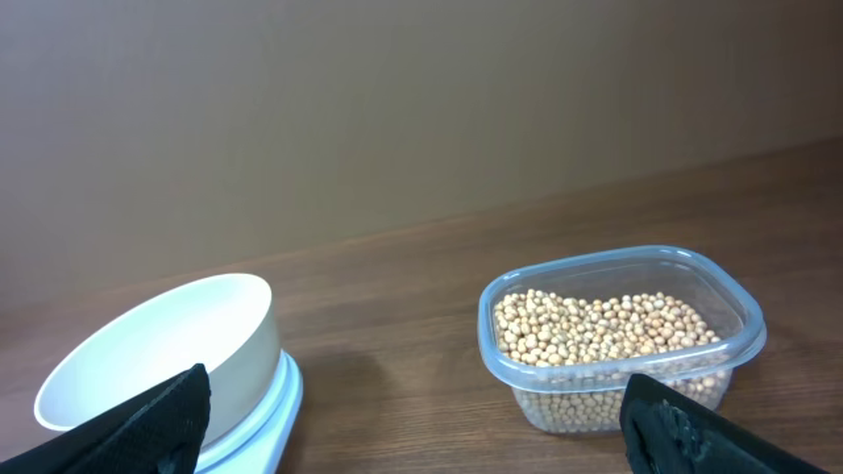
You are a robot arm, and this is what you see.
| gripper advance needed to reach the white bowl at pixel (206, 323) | 25 cm |
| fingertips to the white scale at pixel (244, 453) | Left: 12 cm; down: 19 cm; forward: 14 cm |
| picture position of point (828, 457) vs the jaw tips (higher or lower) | Lower |
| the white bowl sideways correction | Left: 20 cm |
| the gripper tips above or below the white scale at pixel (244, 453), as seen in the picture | Above |
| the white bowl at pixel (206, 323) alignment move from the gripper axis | Left: 20 cm; down: 16 cm |
